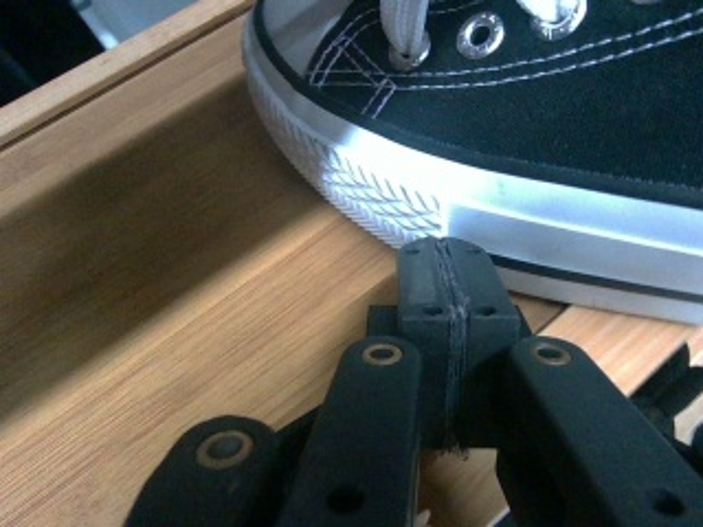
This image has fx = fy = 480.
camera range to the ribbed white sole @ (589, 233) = 96 millimeters
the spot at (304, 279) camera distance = 126 millimeters
